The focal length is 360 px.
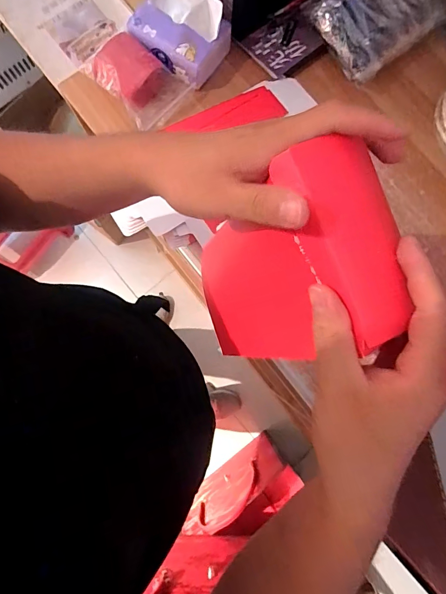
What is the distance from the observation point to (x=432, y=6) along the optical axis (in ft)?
1.804

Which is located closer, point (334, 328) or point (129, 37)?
point (334, 328)

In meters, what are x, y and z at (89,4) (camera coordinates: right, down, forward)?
(-0.251, -0.552, 0.637)

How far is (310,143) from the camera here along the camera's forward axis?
0.185 m

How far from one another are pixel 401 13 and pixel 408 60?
7.4 centimetres

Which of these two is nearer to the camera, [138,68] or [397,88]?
[138,68]

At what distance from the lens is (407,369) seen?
186 mm

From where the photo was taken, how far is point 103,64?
20.54 inches

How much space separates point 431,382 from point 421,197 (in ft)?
1.608

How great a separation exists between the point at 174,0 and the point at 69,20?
24.6 cm

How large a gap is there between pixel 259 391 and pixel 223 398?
13.6 cm

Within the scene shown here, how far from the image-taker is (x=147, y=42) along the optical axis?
0.527 meters

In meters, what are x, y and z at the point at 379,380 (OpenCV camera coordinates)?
(0.080, 0.042, 0.190)

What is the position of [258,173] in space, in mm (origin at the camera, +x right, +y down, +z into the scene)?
(19, -68, 192)

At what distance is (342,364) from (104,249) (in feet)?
4.196

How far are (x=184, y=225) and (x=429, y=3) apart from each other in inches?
20.70

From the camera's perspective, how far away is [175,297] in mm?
1375

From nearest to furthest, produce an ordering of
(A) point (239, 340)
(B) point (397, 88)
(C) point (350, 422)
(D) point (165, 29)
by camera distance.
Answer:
(C) point (350, 422)
(A) point (239, 340)
(D) point (165, 29)
(B) point (397, 88)

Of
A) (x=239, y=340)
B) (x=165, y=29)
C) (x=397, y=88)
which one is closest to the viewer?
(x=239, y=340)

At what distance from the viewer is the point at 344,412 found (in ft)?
0.638

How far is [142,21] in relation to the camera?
0.518m

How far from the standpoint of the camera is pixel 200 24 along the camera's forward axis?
0.514 m

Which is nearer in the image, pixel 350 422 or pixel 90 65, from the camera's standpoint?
pixel 350 422
